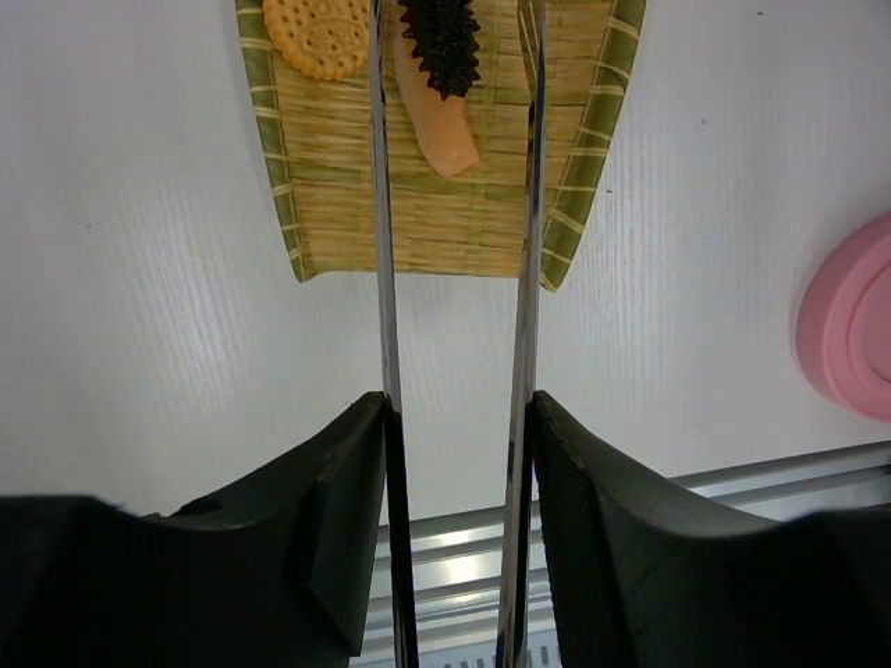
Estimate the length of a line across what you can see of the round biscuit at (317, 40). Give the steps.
Physical span ≈ 4.1 cm
Edges: (270, 40), (368, 40)
Apparent span = 368 − 270 = 98 px
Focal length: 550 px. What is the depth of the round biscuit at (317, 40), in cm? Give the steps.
Distance from the camera = focal length × physical span / apparent span = 550 × 4.1 / 98 = 23.0 cm
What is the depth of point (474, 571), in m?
0.345
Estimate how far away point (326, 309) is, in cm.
28.8
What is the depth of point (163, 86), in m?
0.250
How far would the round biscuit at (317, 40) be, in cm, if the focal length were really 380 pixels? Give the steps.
Distance from the camera = focal length × physical span / apparent span = 380 × 4.1 / 98 = 15.9 cm
